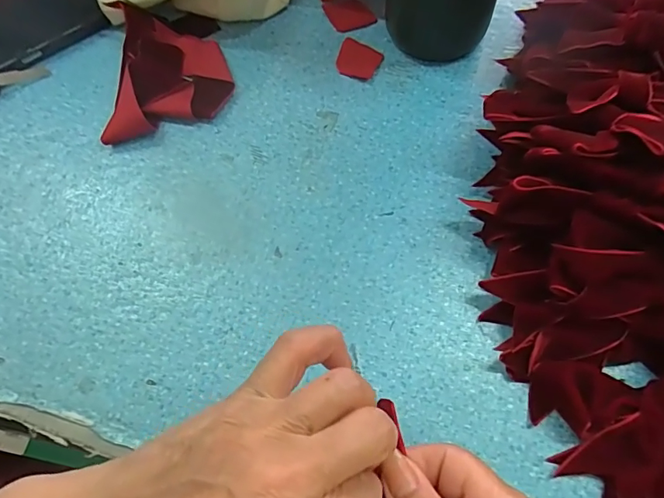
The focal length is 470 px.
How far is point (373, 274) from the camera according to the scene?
306 millimetres

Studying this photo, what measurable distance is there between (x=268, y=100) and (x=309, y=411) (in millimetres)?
269

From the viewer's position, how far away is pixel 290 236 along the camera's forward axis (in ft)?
1.048

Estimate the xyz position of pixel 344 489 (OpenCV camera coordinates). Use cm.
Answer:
(0.4, 8.4, 16.4)

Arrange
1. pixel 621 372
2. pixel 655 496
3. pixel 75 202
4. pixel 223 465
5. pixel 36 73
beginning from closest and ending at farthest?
pixel 223 465, pixel 655 496, pixel 621 372, pixel 75 202, pixel 36 73

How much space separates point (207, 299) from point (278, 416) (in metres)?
0.153

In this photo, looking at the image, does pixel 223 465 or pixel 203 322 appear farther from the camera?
pixel 203 322

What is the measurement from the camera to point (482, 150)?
1.104 ft

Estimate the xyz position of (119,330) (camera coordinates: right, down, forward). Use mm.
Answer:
(-135, 52, 298)

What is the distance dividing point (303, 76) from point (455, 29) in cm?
12.3

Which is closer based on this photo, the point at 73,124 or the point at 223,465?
the point at 223,465

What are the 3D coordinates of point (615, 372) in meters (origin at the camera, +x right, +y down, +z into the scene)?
(0.166, 0.072, 0.275)

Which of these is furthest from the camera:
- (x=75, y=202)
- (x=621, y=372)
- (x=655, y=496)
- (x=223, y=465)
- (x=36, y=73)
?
(x=36, y=73)

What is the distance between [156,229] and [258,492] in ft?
0.745

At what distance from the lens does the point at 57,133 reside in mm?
367

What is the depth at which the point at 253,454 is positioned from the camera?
0.153 m

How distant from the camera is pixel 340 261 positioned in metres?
0.311

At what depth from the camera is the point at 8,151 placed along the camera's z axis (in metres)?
0.362

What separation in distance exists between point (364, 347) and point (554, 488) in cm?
12.5

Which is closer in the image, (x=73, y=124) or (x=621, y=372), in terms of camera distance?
(x=621, y=372)

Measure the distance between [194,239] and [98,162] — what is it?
0.339ft

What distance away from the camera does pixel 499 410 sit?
268 millimetres

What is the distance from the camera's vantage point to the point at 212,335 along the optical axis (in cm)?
29.4
